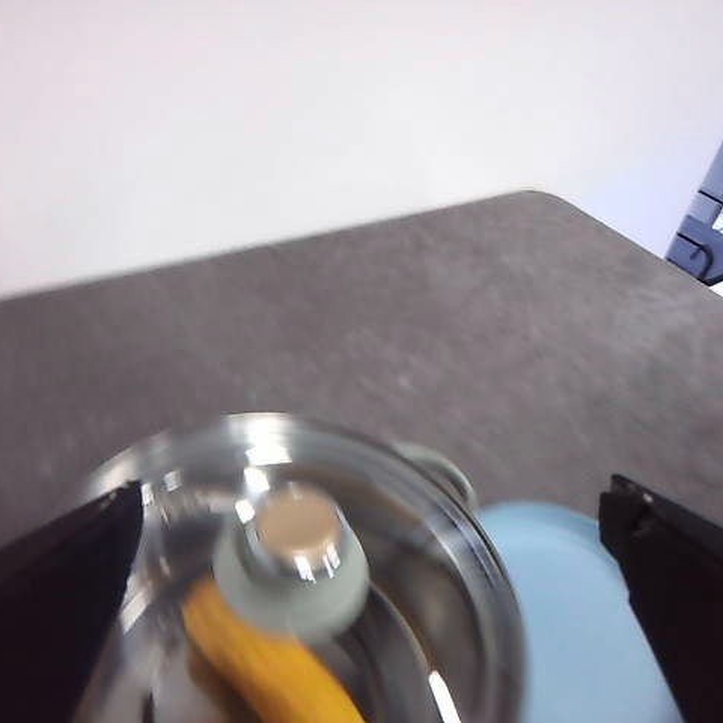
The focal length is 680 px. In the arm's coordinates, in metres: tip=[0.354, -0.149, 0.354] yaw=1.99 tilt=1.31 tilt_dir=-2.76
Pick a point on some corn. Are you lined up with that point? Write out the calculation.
Corn: pixel (259, 663)
Going straight down, the gripper lands: below the image
Gap right in the image ≈ -0.026 m
Gap up in the image ≈ 0.111 m
Image right, in the arm's axes = (cos(yaw), sin(yaw)) = (cos(1.99), sin(1.99)) = (-0.407, 0.913)
Image up, in the arm's axes = (-sin(yaw), cos(yaw)) = (-0.913, -0.407)
Move = gap right · image right + gap up · image up = -0.026 · (-0.407, 0.913) + 0.111 · (-0.913, -0.407) = (-0.091, -0.069) m
Goal = tip + move = (0.354, -0.149) + (-0.091, -0.069) = (0.263, -0.218) m
Length of the move = √((-0.091)² + (-0.069)²) = 0.114 m
Lined up (within 0.02 m)? 0.114 ≥ 0.02, so no
